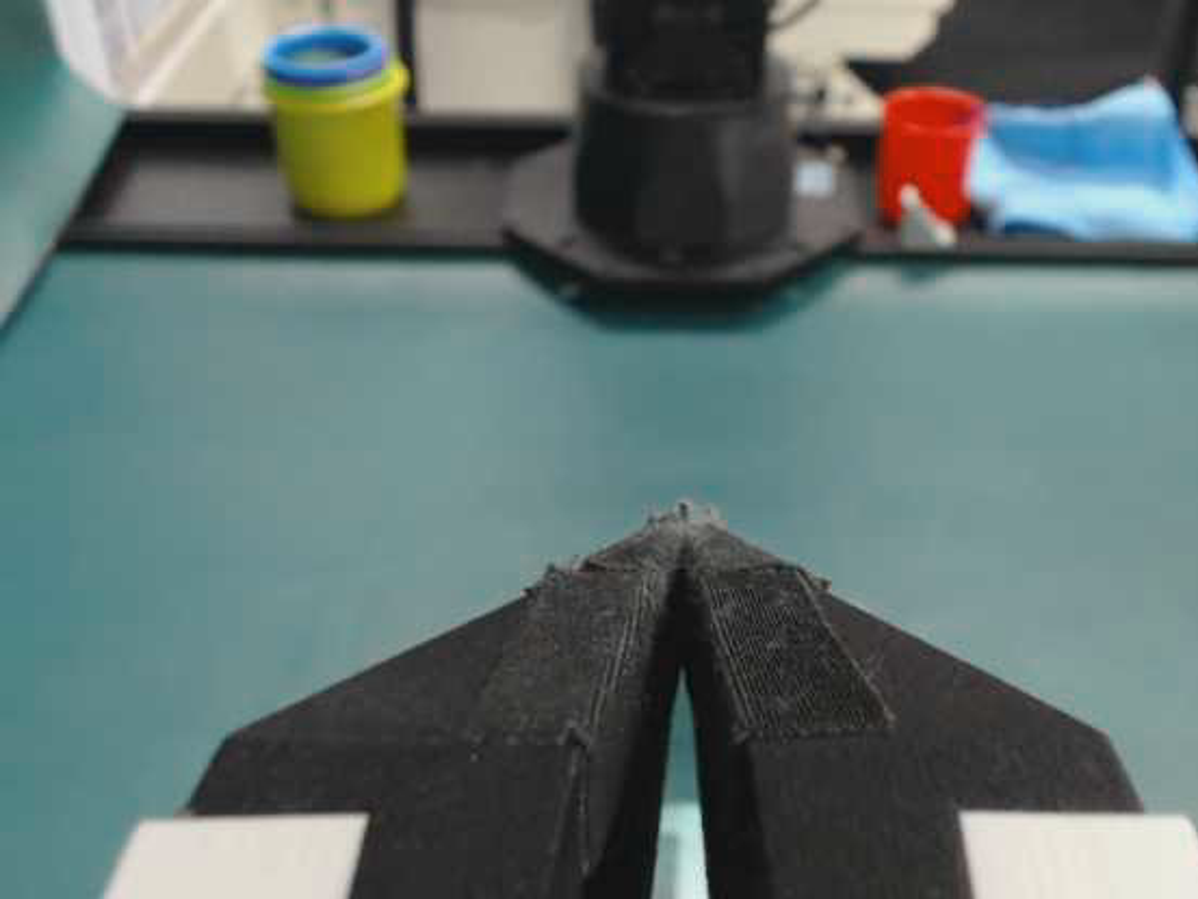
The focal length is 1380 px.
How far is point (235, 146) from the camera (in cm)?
94.0
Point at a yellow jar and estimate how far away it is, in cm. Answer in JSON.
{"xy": [339, 120], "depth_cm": 82.0}
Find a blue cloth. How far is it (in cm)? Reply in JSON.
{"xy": [1099, 163], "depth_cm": 90.3}
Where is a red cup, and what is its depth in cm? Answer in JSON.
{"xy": [932, 146], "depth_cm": 82.6}
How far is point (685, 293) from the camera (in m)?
0.78
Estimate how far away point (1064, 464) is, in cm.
67.4
